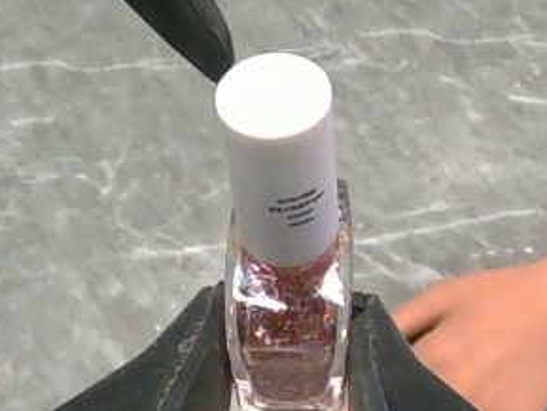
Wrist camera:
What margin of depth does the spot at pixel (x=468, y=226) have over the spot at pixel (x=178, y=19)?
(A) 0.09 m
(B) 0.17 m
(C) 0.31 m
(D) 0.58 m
C
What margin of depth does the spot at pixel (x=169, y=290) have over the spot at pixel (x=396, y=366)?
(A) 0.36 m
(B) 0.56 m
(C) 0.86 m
A
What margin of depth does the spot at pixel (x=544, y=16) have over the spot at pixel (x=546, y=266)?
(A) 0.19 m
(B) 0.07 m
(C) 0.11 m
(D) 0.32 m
C
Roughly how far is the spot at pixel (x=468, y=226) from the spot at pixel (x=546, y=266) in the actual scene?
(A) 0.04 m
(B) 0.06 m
B
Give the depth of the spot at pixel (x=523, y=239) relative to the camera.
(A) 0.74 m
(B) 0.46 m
B
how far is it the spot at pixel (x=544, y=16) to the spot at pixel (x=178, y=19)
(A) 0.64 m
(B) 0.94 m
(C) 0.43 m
C
